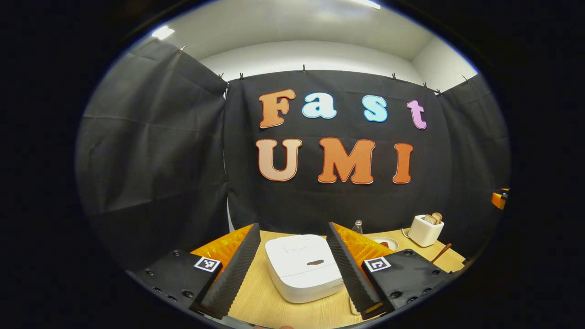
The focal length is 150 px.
[request] Judging by depth only, is the white rice cooker @ [304, 267] nearer to the viewer than pixel [232, 191]? Reply YES or NO.
[reply] YES
[request] Now find how far the white rice cooker @ [304, 267] is from the shallow plate @ [393, 245]. Report lengths in mm.
[reply] I get 603 millimeters.
[request] How far are pixel [276, 148] and pixel [354, 82] from each other? Report lengths in mm.
[reply] Straight line: 808 millimeters.
[request] Work out how far pixel [247, 76] is from pixel [221, 218]. Report lengths in mm.
[reply] About 1331 millimeters, straight-line.
